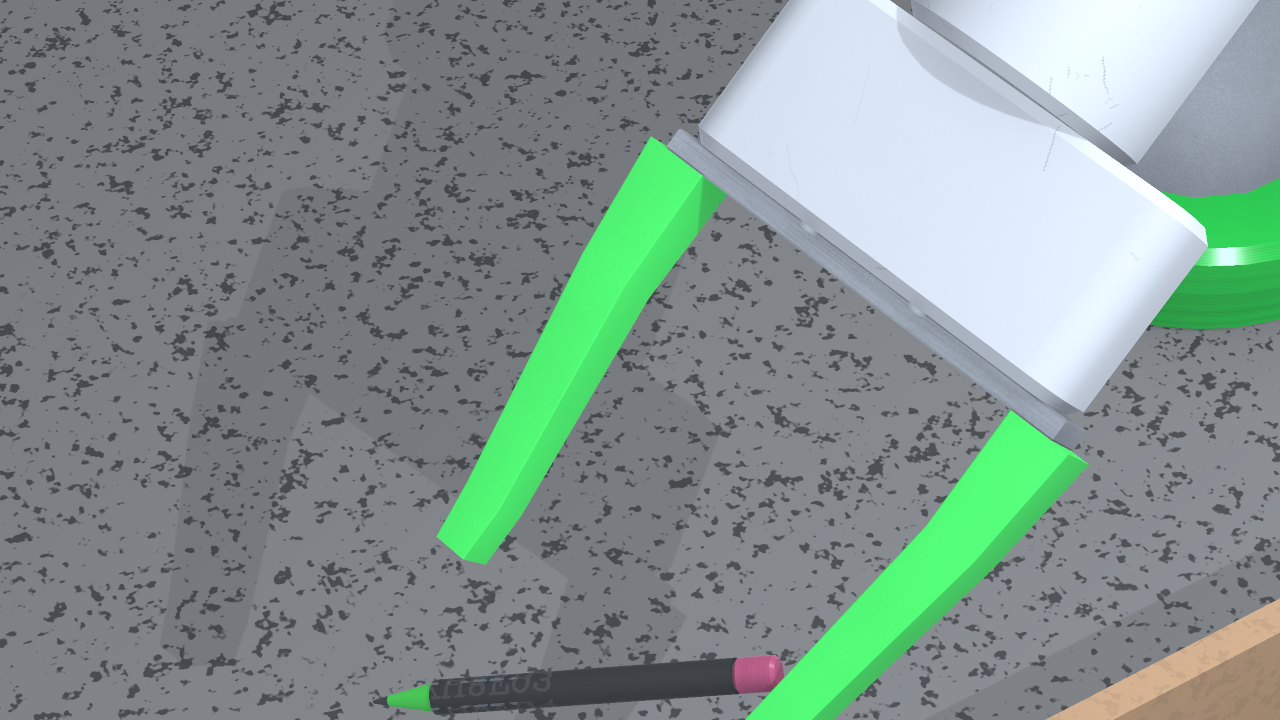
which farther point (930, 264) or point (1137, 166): Point (1137, 166)
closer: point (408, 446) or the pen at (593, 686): The pen at (593, 686)
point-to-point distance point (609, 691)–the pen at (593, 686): 4 mm
